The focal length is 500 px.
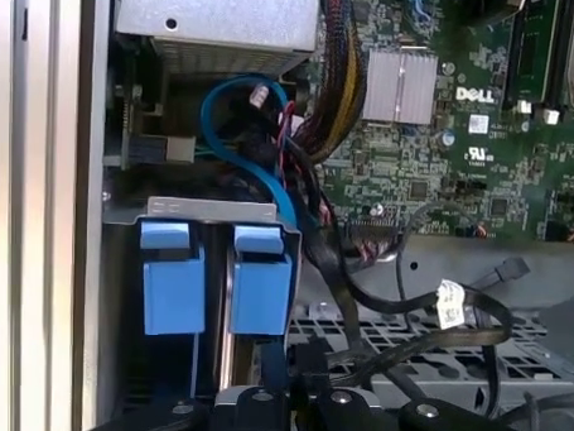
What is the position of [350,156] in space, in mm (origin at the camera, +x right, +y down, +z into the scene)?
(39, -37, 315)

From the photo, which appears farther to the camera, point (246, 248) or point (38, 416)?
point (38, 416)

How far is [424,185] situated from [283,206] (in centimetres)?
14.2

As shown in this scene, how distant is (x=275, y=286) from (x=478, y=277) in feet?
0.746

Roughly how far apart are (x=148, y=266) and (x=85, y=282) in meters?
0.022

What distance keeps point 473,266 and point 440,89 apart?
0.124m

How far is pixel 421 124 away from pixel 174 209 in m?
0.202

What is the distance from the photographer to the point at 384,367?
0.198 m

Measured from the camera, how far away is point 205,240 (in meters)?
0.177

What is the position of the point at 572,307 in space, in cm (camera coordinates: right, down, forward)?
(16.7, 5.4, 30.4)

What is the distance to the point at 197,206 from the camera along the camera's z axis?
17.0 cm

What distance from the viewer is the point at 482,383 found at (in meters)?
0.268

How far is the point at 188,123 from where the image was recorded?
0.246 meters

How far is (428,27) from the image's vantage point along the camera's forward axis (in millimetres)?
310

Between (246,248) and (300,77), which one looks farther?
(300,77)

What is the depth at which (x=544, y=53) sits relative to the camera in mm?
297

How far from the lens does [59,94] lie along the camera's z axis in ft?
0.982

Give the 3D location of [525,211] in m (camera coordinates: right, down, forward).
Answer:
(0.160, -0.003, 0.347)

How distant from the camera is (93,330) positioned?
0.515ft

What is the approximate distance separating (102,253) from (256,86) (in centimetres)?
10.7

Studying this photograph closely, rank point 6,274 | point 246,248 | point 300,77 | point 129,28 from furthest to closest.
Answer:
point 6,274, point 300,77, point 246,248, point 129,28

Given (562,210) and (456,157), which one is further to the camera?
(562,210)

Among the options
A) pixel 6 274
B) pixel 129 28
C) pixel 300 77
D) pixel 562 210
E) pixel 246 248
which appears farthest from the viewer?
pixel 562 210
